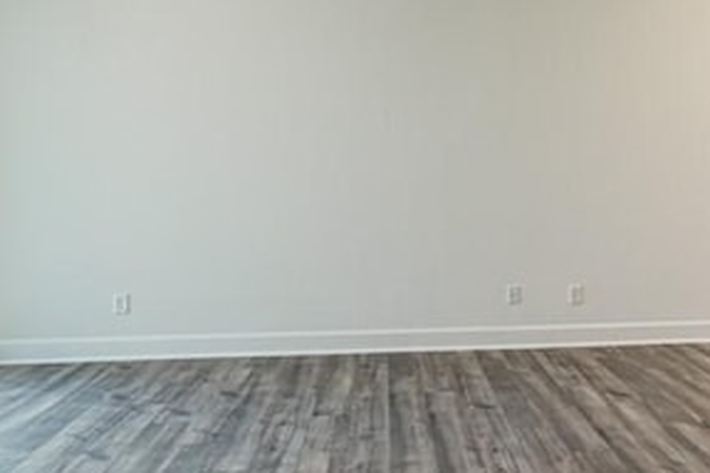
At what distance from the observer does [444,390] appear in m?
4.42

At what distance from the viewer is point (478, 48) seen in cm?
522

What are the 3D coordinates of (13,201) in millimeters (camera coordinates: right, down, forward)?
(-1965, -231, 5444)

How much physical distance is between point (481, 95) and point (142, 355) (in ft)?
8.57

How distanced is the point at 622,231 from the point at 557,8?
1529mm

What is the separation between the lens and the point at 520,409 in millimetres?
3979

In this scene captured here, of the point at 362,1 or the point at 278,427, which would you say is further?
the point at 362,1

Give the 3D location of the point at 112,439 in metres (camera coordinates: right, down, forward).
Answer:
(-0.99, 0.85, 3.90)

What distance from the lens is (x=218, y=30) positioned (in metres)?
5.30

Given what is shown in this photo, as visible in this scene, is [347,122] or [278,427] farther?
[347,122]

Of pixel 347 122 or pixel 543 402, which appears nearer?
pixel 543 402

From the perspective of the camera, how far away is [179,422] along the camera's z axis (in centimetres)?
410

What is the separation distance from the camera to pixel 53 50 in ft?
17.5

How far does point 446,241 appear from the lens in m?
5.33

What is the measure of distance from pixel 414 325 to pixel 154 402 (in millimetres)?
1630

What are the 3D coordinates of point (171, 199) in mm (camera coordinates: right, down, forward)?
(-1075, -244, 5402)

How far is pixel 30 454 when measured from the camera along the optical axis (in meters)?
3.77

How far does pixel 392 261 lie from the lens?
536cm

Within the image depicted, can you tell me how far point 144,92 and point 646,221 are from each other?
10.7ft

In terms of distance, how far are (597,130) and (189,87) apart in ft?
8.47

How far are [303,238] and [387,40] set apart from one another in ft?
4.45
